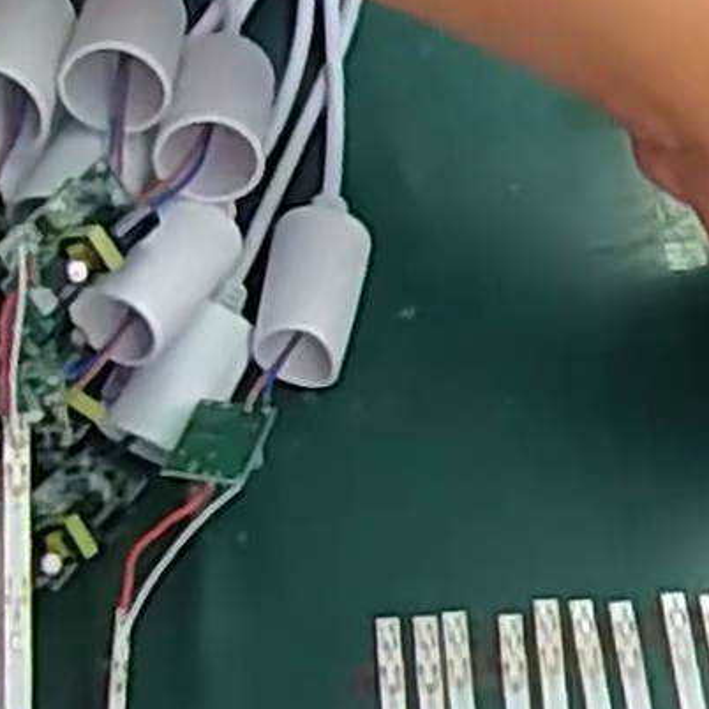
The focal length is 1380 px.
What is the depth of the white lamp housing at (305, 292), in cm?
38.6
